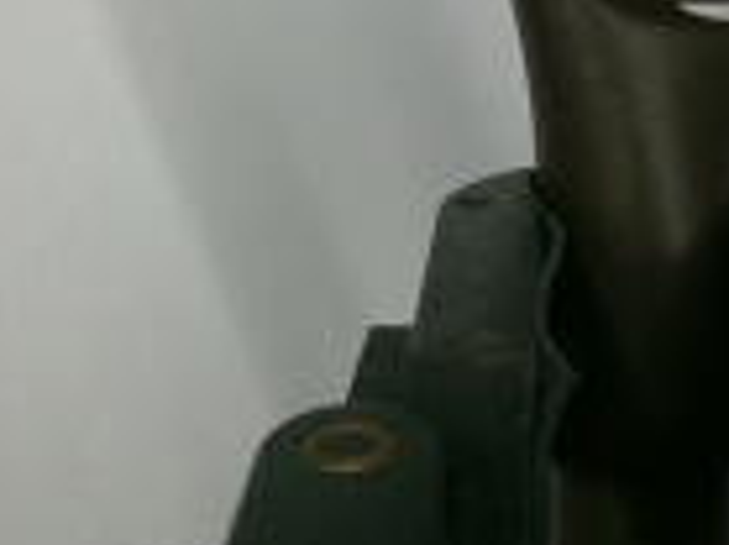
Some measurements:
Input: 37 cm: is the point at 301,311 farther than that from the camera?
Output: No
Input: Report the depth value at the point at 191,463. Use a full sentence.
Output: The distance from the camera to the point at 191,463 is 18.3 cm.
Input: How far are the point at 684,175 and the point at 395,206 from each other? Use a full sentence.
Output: The point at 684,175 and the point at 395,206 are 10.7 cm apart.
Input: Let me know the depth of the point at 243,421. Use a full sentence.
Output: The point at 243,421 appears at a camera distance of 18.4 cm.
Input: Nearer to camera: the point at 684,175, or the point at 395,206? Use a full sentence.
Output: Between the point at 684,175 and the point at 395,206, the lens is nearest to the point at 684,175.
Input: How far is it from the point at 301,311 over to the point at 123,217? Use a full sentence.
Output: From the point at 301,311 to the point at 123,217 it is 3.2 cm.
